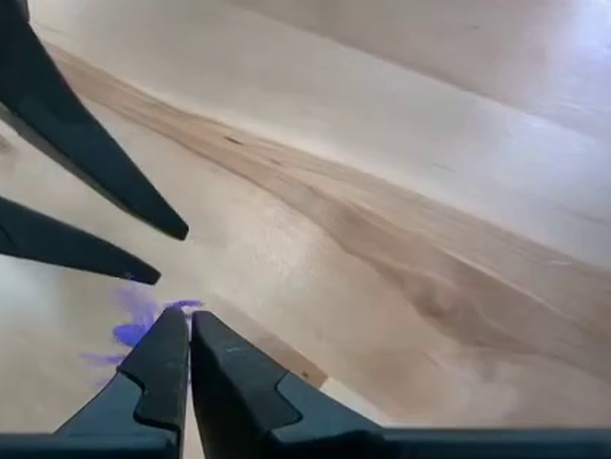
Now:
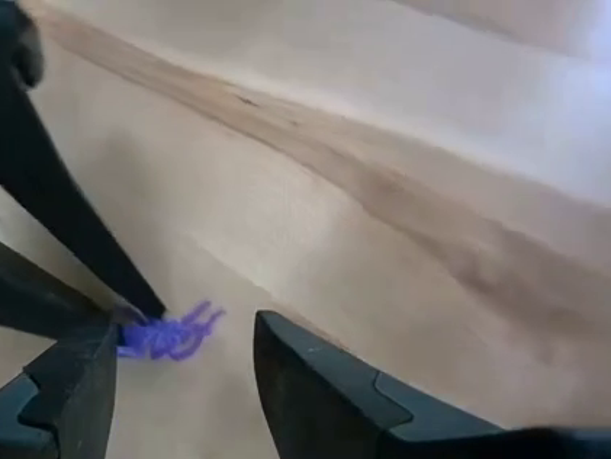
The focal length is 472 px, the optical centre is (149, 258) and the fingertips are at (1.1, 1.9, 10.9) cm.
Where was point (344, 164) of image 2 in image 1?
[318, 200]
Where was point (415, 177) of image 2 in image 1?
[381, 213]
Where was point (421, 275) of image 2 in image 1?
[383, 301]
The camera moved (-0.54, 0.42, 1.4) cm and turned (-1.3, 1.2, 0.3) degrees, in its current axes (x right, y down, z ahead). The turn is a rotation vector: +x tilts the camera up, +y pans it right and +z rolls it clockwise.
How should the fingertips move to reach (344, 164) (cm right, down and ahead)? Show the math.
Same point in image 1: (318, 200)
Lens distortion: small
Corrected for the turn = (318, 200) rotated by (1.3, -1.2, -0.3) degrees = (307, 189)
Disparity in x = 307 - 344 = -37 px
Pixels from centre = 307 - 149 = 158 px
Depth = (focal length * move right - pixels from centre * move ahead) / disparity = (472 * (-0.54) - 158 * 1.4) / (-37) = (-254.88 - 221.2) / (-37) = -476.08 / (-37) = 12.9 cm
Right of the camera = (x - centre x) * depth / focal length = (344 - 149) * 12.9 / 472 = 5.3 cm
Down from the camera = (y - centre y) * depth / focal length = (164 - 258) * 12.9 / 472 = -2.6 cm
From the fingertips = (right, down, depth) - fingertips = (5.3, -2.6, 12.9) - (1.1, 1.9, 10.9) = (4.2, -4.5, 2.0) cm
Between the fingers? no
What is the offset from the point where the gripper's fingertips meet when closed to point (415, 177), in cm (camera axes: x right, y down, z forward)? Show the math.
Same point in image 1: (381, 213)
Lens distortion: small
Corrected for the turn = (381, 213) rotated by (1.3, -1.2, -0.3) degrees = (369, 201)
Disparity in x = 369 - 415 = -46 px
Pixels from centre = 369 - 149 = 220 px
Depth = (focal length * move right - pixels from centre * move ahead) / disparity = (472 * (-0.54) - 220 * 1.4) / (-46) = (-254.88 - 308) / (-46) = -562.88 / (-46) = 12.2 cm
Right of the camera = (x - centre x) * depth / focal length = (415 - 149) * 12.2 / 472 = 6.9 cm
Down from the camera = (y - centre y) * depth / focal length = (177 - 258) * 12.2 / 472 = -2.1 cm
From the fingertips = (right, down, depth) - fingertips = (6.9, -2.1, 12.2) - (1.1, 1.9, 10.9) = (5.8, -4.0, 1.3) cm
Between the fingers? no
